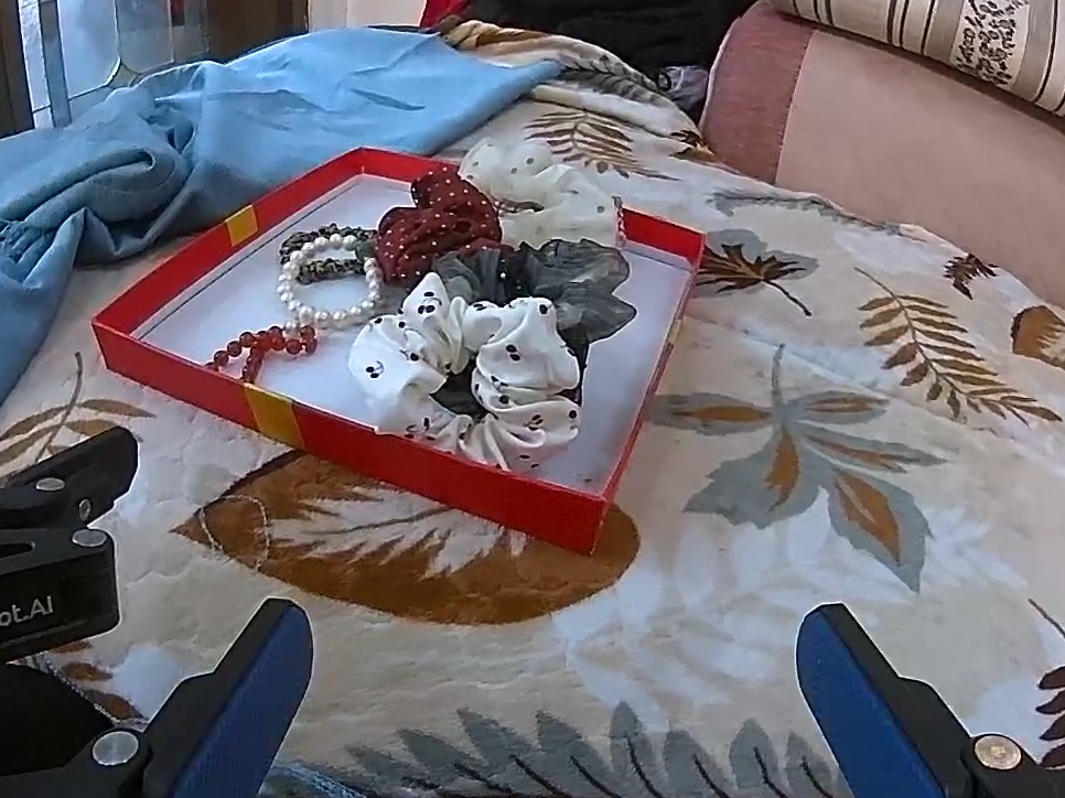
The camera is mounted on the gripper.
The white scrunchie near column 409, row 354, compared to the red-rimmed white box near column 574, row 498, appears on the left side in the image.
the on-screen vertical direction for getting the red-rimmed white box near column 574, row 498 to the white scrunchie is up
